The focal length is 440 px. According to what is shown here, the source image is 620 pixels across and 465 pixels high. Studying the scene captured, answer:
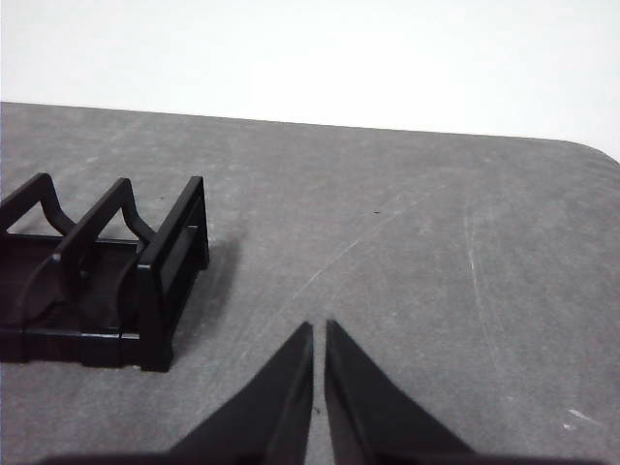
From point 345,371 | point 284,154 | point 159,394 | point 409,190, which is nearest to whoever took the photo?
point 345,371

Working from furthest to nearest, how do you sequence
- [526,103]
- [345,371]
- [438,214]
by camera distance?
1. [526,103]
2. [438,214]
3. [345,371]

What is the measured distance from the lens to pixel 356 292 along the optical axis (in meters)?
0.346

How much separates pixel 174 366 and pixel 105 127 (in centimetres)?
48.1

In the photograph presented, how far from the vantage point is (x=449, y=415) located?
25.4cm

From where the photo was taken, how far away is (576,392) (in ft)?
0.901

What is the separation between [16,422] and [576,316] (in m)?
0.377

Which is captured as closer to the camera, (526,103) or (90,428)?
(90,428)

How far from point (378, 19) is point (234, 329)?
0.534 meters

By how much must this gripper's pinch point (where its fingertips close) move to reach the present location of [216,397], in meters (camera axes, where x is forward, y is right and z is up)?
(0.131, -0.060, -0.067)

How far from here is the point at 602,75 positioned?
679mm

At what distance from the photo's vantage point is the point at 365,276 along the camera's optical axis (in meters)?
0.365

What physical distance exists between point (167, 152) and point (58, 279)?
1.169 feet

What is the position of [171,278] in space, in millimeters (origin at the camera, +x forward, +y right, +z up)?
(275, -92, -30)

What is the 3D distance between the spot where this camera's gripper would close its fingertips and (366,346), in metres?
0.183

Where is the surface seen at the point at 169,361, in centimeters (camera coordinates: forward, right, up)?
(26.9, -9.1, -8.0)

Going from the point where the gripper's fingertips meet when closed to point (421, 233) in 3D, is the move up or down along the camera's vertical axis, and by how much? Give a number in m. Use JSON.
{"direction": "up", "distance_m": 0.027}

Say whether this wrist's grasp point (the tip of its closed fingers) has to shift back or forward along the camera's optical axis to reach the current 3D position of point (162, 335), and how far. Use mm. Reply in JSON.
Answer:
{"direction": "forward", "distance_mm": 133}

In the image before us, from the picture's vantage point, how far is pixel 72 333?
0.855 ft

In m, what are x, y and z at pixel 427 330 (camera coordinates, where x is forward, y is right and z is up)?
(0.314, 0.079, -0.072)

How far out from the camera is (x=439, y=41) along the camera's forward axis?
0.660 m

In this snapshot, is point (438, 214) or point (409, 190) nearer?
point (438, 214)

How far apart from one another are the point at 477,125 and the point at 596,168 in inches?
7.30

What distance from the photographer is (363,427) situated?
0.072 meters

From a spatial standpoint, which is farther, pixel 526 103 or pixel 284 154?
pixel 526 103

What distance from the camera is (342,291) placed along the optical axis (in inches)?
13.63

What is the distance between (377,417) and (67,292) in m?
0.225
